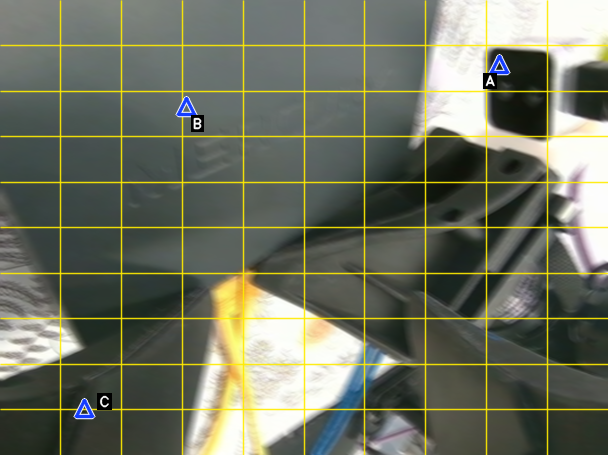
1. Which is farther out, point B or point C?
Point B.
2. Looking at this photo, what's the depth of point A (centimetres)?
21.4 cm.
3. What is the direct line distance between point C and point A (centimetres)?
22.1 cm.
